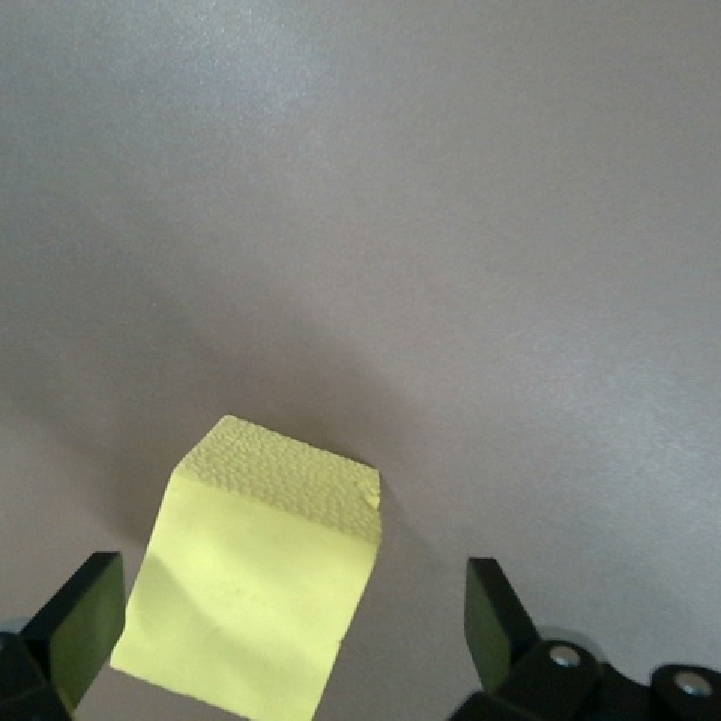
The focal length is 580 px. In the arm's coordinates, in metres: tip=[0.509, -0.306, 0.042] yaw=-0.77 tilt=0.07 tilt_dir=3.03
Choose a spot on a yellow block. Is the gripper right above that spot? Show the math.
Yellow block: at (259, 562)
Spot straight below the gripper: (295, 587)
Error right in the picture ≈ -0.008 m
Error up in the picture ≈ 0.011 m
Picture right, in the arm's axes = (cos(yaw), sin(yaw)) = (cos(-0.77), sin(-0.77)) = (0.718, -0.696)
Picture up, in the arm's axes = (-sin(yaw), cos(yaw)) = (0.696, 0.718)
Move = error right × picture right + error up × picture up = -0.008 × (0.718, -0.696) + 0.011 × (0.696, 0.718) = (0.002, 0.013) m
Target = tip + move = (0.509, -0.306) + (0.002, 0.013) = (0.511, -0.293) m
Distance to move = √(0.002² + 0.013²) = 0.013 m
Lined up (within 0.02 m)? 0.013 < 0.02, so yes
